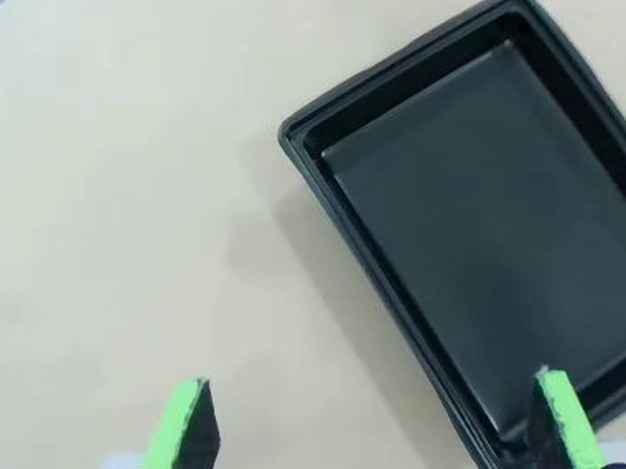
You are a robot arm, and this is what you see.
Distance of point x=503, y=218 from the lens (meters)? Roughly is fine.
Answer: 0.27m.
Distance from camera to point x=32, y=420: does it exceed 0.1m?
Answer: Yes.
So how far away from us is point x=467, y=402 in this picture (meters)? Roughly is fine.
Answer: 0.25m.
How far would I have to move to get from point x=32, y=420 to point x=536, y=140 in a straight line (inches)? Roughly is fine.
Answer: 12in.
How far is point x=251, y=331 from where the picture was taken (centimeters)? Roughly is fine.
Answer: 29cm.
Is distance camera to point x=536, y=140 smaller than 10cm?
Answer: No.
